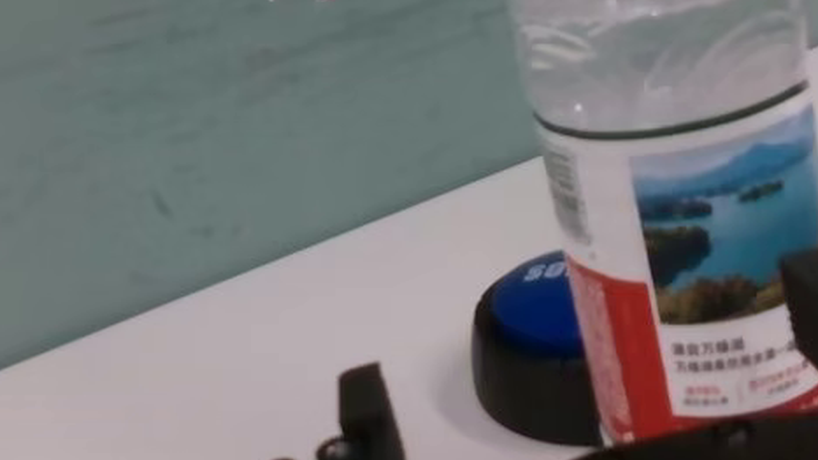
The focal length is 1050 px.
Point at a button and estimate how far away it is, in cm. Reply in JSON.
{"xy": [534, 330], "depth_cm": 34.0}
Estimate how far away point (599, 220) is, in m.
0.240
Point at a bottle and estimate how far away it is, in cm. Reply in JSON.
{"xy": [669, 85], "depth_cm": 22.2}
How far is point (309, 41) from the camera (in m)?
0.519
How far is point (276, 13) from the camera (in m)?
0.510
